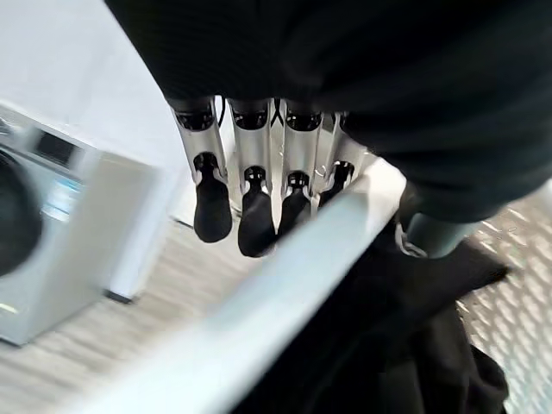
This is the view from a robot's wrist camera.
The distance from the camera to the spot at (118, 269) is 129.0 centimetres.
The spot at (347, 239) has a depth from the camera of 10.3 centimetres.
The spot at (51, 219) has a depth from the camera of 80.2 centimetres.
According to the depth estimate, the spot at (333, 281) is 9.5 centimetres from the camera.
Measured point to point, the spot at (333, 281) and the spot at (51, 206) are 99.3 centimetres apart.
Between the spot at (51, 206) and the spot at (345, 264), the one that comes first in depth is the spot at (345, 264).
